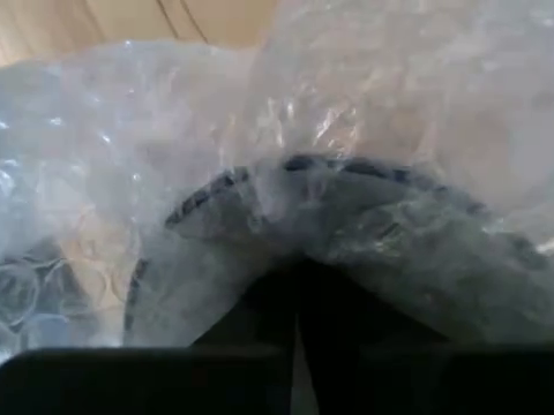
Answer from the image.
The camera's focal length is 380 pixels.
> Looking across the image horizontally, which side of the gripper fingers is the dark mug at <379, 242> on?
right
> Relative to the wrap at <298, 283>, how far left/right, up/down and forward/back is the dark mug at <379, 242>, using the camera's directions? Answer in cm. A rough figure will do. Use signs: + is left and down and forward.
(-2, -1, 1)
